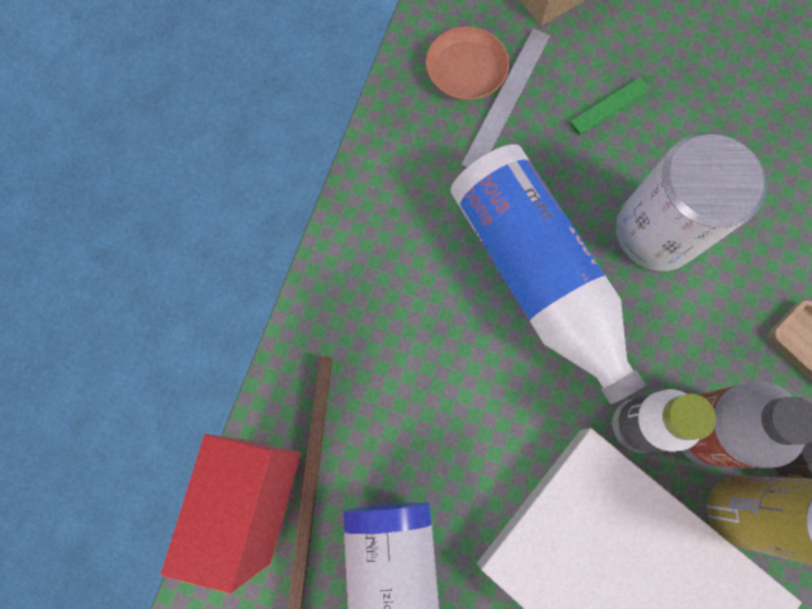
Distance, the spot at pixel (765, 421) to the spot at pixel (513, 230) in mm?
214
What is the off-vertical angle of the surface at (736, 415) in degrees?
35
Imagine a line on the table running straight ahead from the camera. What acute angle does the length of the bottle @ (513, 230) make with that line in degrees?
29
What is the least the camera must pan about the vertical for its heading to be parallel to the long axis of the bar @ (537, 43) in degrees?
26
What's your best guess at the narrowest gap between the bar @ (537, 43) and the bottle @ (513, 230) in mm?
13
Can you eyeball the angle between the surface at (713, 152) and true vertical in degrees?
90
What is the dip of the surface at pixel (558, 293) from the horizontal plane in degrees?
25
